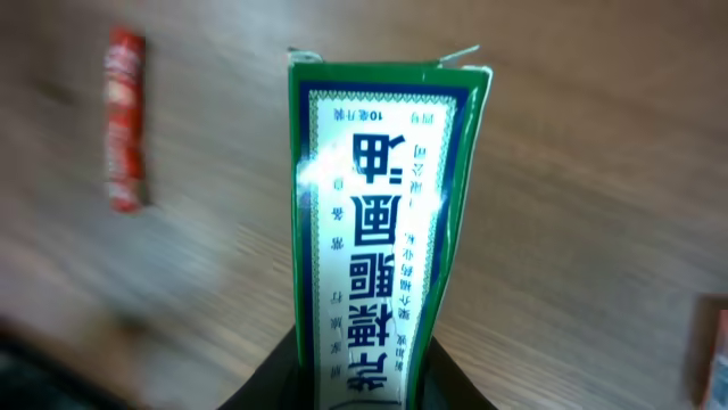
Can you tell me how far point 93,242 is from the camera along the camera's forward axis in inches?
14.82

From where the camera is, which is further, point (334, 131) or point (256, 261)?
point (256, 261)

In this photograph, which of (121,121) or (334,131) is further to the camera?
(121,121)

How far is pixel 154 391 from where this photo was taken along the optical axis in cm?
37.8

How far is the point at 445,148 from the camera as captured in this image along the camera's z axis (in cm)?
6.2

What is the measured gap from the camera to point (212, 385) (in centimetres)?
35.8

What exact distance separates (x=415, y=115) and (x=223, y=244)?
309mm

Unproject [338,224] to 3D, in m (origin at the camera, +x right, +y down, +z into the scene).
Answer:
(-0.004, 0.004, 0.065)

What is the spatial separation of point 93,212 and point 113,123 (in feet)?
0.312

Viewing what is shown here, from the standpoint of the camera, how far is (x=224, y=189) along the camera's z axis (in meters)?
0.327

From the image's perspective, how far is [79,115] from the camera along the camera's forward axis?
0.361m

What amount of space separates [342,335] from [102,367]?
451mm

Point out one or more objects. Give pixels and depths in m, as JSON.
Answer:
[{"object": "green box", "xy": [381, 205], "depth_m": 0.064}]

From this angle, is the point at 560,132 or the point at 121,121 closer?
the point at 560,132

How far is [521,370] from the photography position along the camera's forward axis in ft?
0.913

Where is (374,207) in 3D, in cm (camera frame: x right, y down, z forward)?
(0.2, 0.1, 6.4)

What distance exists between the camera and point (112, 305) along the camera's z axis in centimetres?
38.0

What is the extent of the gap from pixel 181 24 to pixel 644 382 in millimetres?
457
